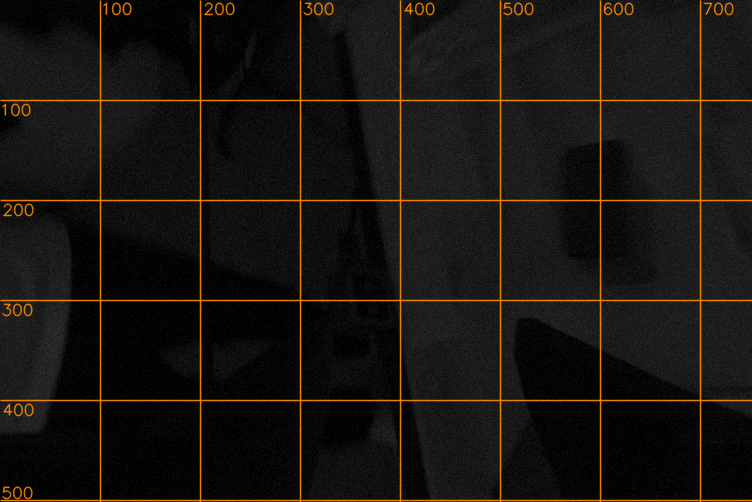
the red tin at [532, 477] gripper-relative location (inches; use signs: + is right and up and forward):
[2.3, -4.5, 2.6]
